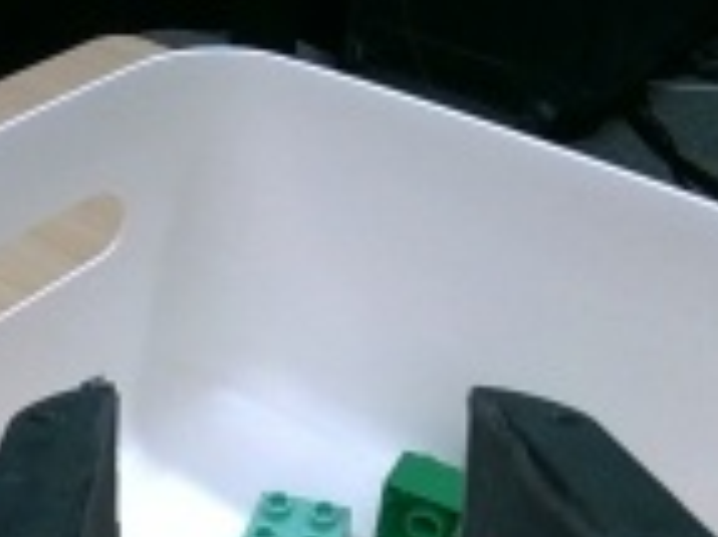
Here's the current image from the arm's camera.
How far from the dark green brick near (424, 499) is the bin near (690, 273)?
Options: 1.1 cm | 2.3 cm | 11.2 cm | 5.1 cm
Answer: 11.2 cm
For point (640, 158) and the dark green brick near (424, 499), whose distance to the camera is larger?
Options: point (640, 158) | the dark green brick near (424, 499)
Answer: point (640, 158)
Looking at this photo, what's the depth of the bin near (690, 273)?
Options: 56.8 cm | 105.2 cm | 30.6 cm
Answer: 30.6 cm
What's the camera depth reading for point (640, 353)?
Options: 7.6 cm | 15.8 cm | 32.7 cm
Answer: 32.7 cm
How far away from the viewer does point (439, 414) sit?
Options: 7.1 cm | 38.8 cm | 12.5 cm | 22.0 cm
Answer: 38.8 cm
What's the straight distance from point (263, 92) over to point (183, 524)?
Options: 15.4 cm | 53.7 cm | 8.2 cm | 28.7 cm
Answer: 15.4 cm
